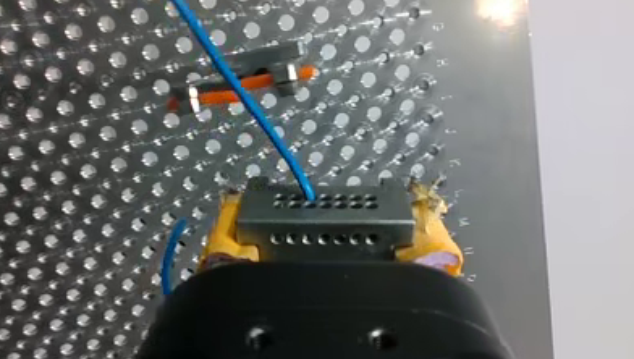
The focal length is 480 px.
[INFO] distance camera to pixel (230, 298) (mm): 80
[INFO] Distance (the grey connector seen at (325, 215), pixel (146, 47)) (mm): 209
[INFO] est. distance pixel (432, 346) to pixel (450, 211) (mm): 245
